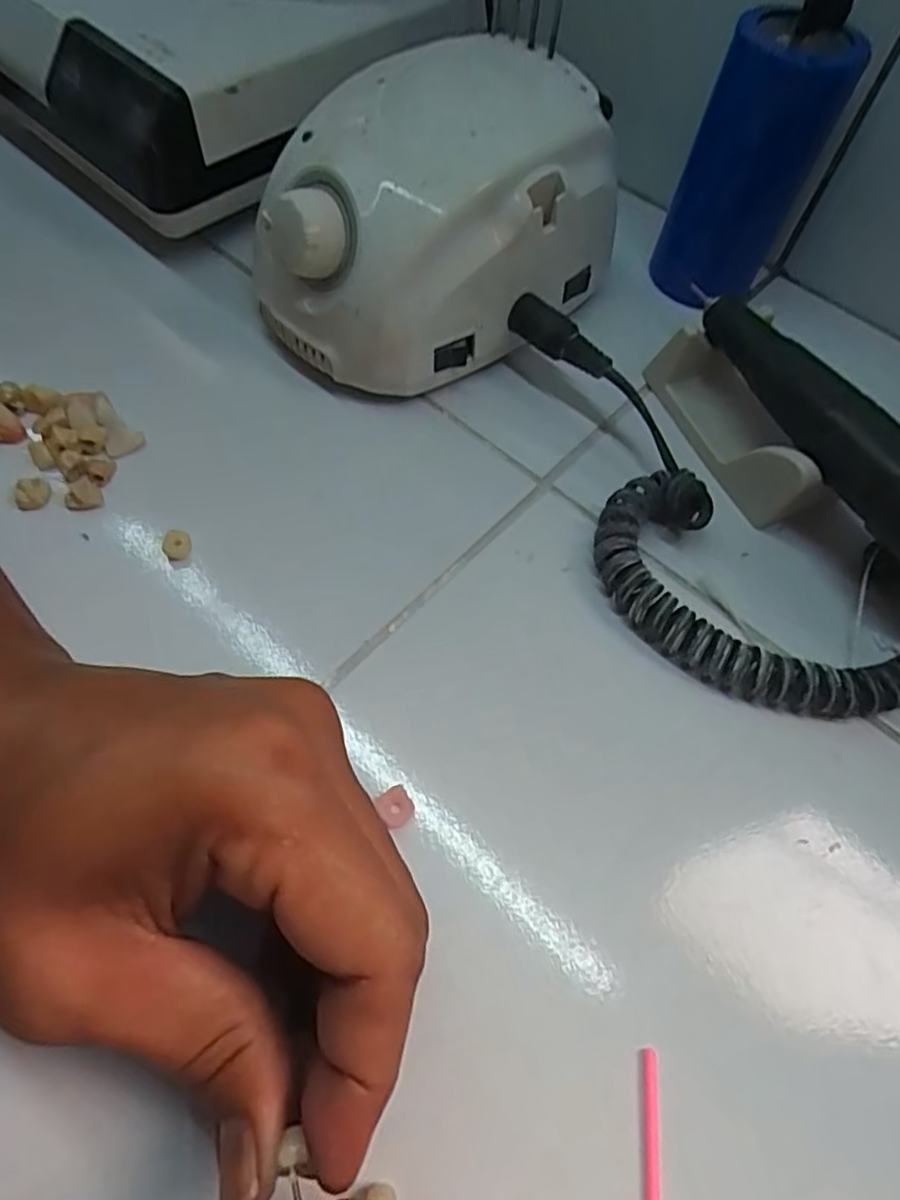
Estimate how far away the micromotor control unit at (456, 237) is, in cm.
27.2
